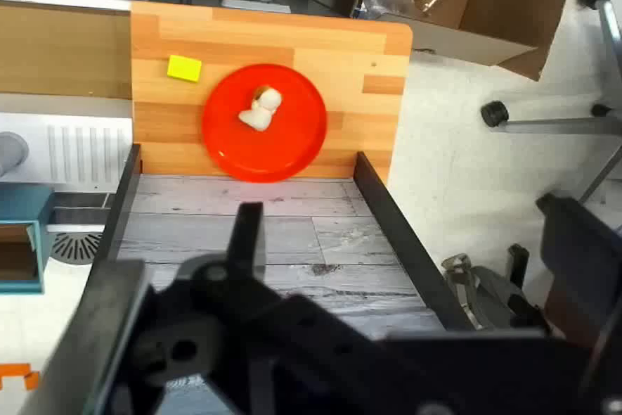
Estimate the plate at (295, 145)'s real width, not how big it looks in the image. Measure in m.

0.181 metres

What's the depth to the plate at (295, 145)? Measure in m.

0.782 metres

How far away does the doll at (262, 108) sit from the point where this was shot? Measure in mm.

724 millimetres

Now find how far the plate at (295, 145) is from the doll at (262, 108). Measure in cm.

8.8 centimetres

